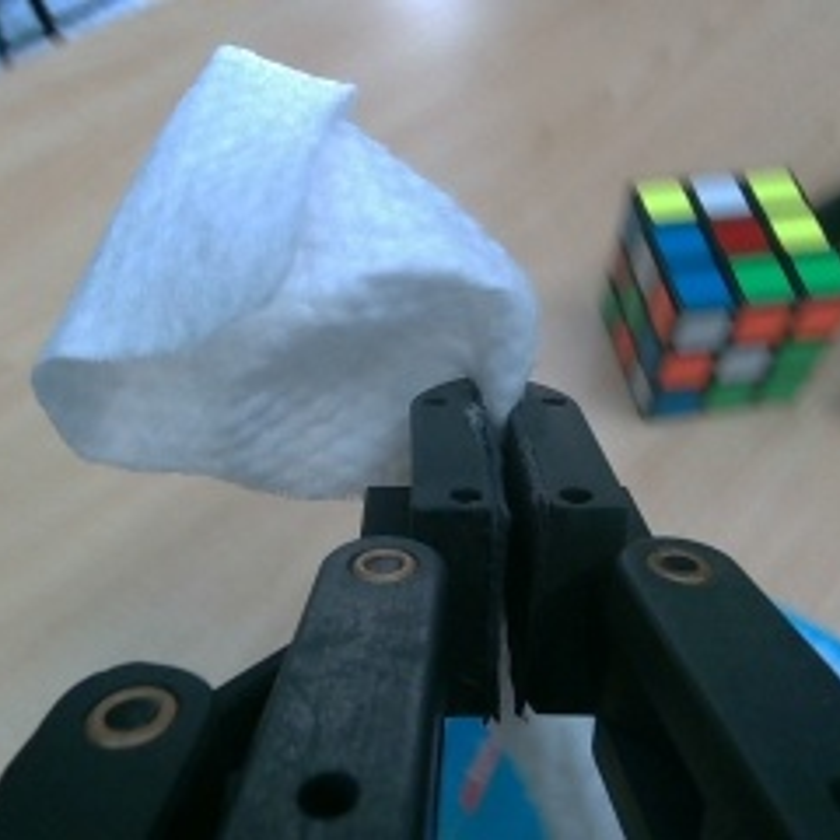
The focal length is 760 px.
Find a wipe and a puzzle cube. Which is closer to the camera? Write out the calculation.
Wipe: at (299, 288), depth ≈ 9.8 cm
Puzzle cube: at (733, 288), depth ≈ 22.1 cm
Depths: 9.8 < 22.1
Closer to the camera: wipe
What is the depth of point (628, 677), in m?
0.07
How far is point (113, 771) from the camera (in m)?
0.05
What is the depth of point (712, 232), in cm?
23.4
